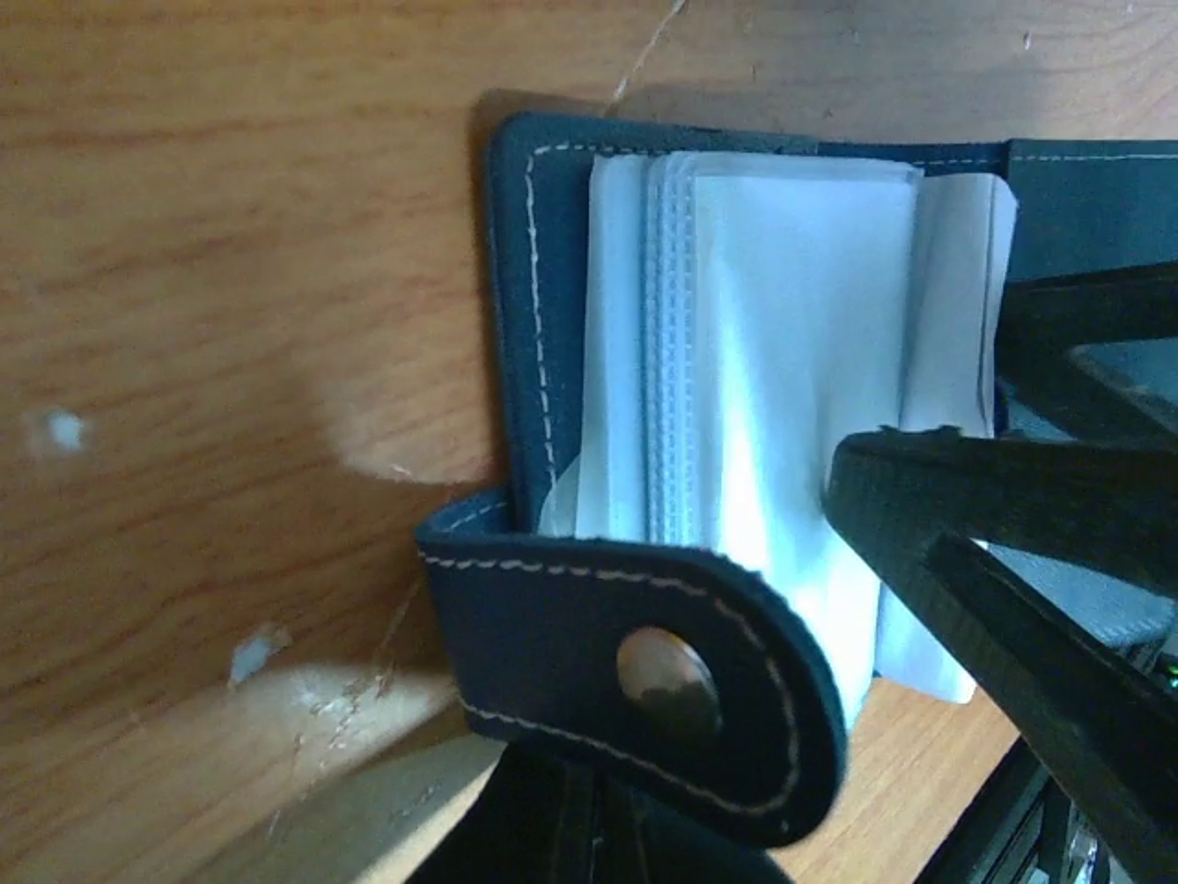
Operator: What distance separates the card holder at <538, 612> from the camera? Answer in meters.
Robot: Around 0.066 m.
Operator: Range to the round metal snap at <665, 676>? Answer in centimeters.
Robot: The round metal snap at <665, 676> sits about 5.7 cm away.
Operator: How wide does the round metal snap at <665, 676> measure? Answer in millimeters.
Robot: Looks like 10 mm.
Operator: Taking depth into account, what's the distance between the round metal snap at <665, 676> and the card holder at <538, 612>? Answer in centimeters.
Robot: Around 1.4 cm, point to point.
